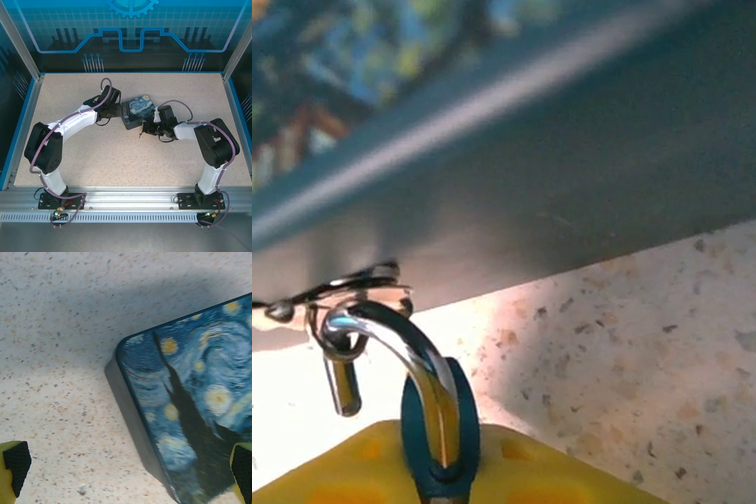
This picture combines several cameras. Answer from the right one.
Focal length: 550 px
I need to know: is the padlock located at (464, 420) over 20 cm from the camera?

no

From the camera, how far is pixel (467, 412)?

About 7.8 cm.

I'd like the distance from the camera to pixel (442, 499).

I'd estimate 7.3 cm.

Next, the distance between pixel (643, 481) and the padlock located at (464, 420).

Estimated: 3.6 cm.

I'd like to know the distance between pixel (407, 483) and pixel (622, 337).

4.5 cm

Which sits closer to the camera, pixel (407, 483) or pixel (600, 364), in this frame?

Pixel (407, 483) is nearer.

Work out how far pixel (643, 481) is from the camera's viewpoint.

9.3 cm, roughly.

